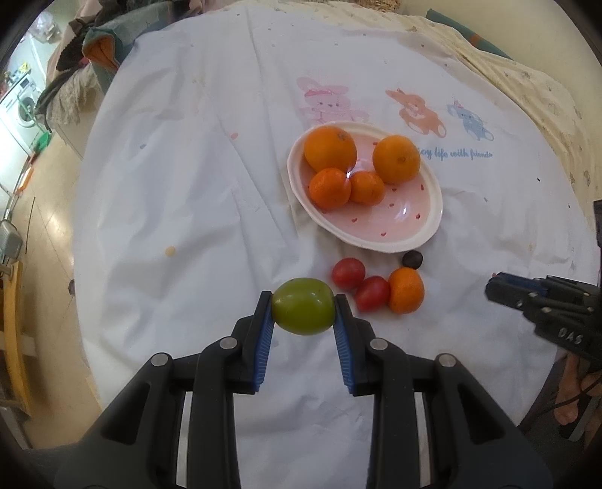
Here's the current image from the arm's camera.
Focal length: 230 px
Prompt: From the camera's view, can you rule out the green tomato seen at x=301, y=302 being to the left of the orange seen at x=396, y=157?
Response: no

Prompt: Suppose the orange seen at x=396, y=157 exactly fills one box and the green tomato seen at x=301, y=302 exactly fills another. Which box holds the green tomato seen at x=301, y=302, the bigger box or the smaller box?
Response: the smaller box

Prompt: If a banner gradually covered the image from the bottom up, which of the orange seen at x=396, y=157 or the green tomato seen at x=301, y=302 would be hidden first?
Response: the green tomato

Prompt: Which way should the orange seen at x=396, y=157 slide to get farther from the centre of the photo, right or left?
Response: right

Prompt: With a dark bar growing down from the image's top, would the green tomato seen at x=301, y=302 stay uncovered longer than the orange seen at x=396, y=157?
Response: yes

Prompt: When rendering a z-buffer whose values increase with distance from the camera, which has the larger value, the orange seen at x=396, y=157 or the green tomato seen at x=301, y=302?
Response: the orange

